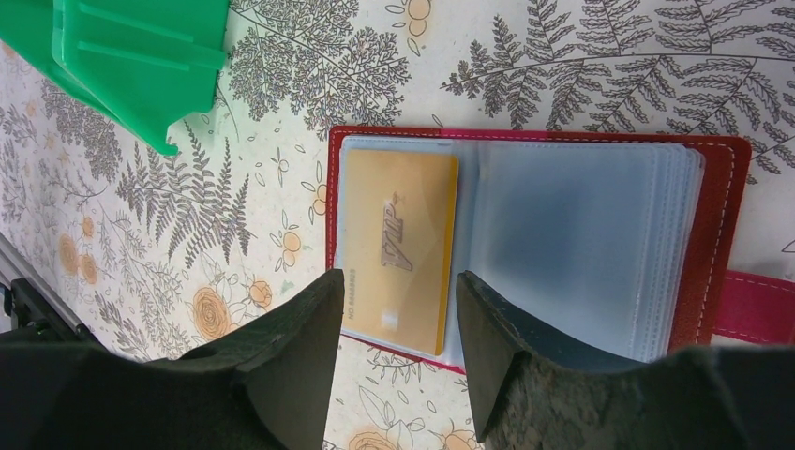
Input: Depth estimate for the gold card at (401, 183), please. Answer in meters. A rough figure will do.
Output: 0.17 m.
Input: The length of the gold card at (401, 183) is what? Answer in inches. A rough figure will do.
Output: 3 in.
